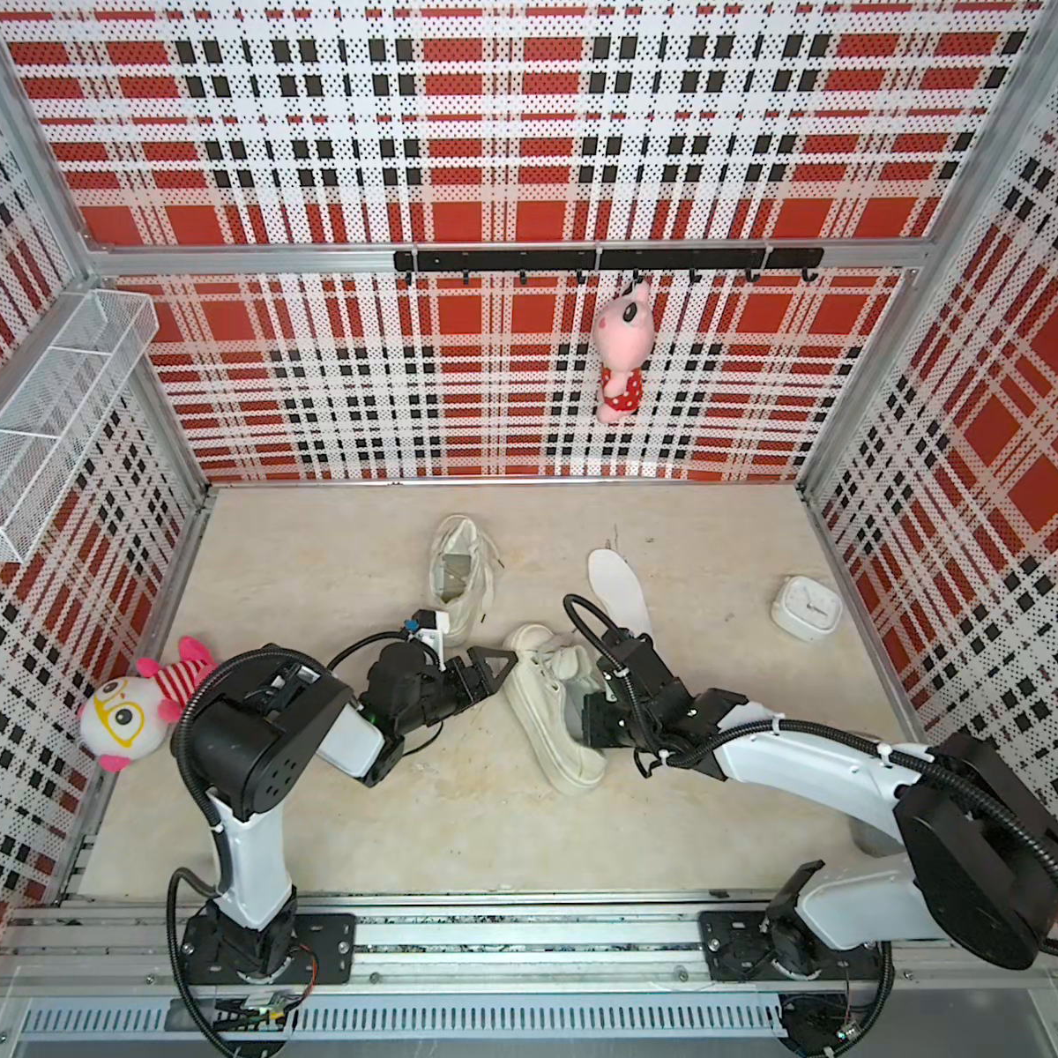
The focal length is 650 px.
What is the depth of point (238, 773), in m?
0.498
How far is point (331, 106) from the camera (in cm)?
78.4
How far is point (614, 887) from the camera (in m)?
0.797
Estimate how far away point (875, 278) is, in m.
0.964
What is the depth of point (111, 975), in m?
0.735
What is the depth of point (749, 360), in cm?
108.5
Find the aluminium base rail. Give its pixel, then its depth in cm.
(414, 979), 74.0 cm
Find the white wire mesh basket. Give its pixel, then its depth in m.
(29, 449), 0.753 m
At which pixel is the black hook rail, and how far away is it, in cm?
(523, 260), 89.4 cm
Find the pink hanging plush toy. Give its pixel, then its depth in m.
(624, 326), 0.921 m
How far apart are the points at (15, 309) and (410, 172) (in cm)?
52.2
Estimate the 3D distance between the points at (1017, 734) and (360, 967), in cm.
84.6
